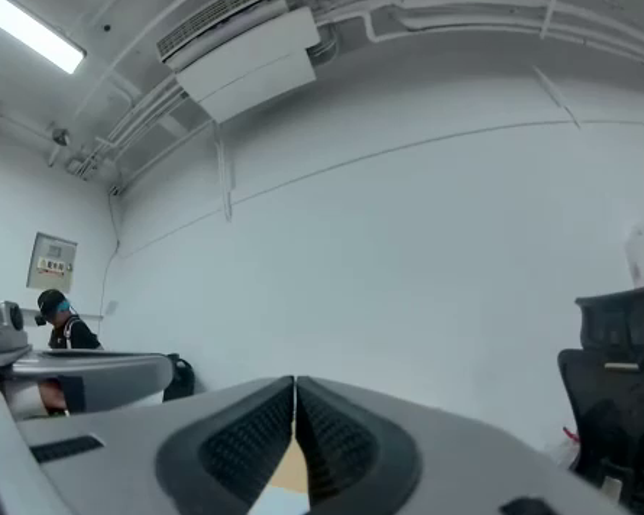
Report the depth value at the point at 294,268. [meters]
It's 1.217 m away.
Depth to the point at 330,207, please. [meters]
It's about 1.256 m away.
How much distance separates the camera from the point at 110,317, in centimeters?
Around 161.0 cm.
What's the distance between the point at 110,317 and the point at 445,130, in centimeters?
I get 329.4 cm.
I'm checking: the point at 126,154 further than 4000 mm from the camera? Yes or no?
no
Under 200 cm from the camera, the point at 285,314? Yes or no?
yes
